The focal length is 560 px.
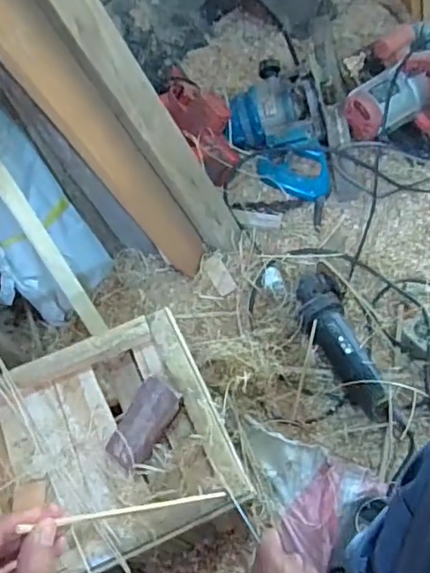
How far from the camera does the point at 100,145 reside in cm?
88.3

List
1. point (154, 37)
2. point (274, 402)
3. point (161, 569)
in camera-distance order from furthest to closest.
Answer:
1. point (154, 37)
2. point (274, 402)
3. point (161, 569)

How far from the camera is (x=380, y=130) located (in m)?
1.042

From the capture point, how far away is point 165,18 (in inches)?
50.56

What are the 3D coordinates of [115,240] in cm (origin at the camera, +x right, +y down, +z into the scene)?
(-18.2, -8.3, 104.9)

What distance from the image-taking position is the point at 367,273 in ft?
3.346

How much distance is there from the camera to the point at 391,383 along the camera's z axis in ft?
2.874

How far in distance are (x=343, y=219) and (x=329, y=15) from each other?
501 millimetres

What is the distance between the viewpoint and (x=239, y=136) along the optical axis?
1153 mm

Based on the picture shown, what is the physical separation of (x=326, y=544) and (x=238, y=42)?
3.562 ft

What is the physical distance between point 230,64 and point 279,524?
0.978 m

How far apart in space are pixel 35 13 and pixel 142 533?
64.9 centimetres

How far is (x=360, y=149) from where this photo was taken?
107.6 centimetres

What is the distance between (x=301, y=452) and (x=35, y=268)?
530mm

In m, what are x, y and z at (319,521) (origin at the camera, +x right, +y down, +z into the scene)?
(0.156, 0.352, 0.810)

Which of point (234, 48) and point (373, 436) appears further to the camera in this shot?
point (234, 48)

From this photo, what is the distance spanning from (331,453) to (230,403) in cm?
17.8

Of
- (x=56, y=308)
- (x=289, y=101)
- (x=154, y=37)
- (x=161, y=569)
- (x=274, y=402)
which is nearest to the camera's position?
(x=161, y=569)

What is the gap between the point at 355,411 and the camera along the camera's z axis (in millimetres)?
898

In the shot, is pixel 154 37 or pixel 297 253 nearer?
pixel 297 253

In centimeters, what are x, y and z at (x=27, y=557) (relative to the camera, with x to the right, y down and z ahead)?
(-9.6, 14.0, 28.4)

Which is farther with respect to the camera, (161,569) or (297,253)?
(297,253)

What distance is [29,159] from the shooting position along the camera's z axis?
0.908 metres
